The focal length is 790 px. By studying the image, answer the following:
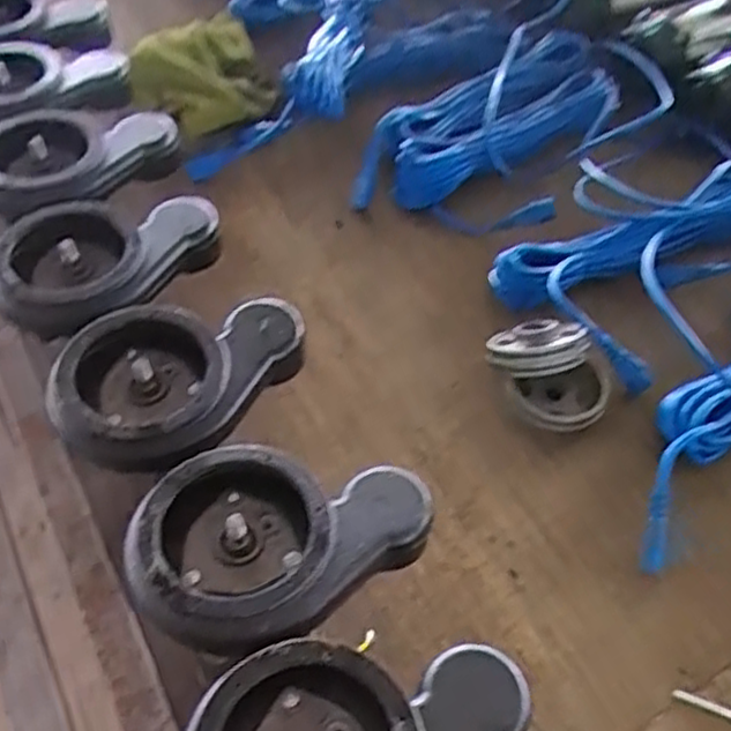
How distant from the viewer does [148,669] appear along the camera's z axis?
58.3 cm

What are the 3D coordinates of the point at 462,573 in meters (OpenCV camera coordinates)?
(0.078, 0.167, 0.635)

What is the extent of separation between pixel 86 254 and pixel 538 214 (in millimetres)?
502

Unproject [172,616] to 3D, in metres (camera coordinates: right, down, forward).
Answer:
(-0.103, 0.134, 0.423)

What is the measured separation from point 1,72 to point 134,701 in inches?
22.70

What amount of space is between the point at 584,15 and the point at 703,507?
2.834 feet

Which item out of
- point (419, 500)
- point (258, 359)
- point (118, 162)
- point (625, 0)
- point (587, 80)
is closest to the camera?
point (419, 500)

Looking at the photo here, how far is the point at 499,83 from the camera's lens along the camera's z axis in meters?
1.019

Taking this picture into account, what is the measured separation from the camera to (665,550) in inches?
25.00

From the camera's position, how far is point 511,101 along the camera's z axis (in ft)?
3.346

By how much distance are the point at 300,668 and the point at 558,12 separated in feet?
3.650

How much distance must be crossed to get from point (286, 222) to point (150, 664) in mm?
506

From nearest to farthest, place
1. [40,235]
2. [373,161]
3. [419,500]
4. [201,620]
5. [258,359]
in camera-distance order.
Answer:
[201,620] < [419,500] < [258,359] < [40,235] < [373,161]

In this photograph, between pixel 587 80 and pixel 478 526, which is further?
pixel 587 80

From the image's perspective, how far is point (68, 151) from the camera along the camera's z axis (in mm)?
685

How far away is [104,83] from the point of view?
754 mm

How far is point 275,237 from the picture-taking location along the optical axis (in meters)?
0.882

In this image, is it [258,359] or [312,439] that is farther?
[312,439]

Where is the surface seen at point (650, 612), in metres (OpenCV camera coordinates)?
(0.225, 0.195, 0.619)

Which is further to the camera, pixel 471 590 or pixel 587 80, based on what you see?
pixel 587 80

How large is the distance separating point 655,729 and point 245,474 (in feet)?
1.136

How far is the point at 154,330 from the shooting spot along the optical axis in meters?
0.553

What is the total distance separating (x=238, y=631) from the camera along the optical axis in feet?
1.360
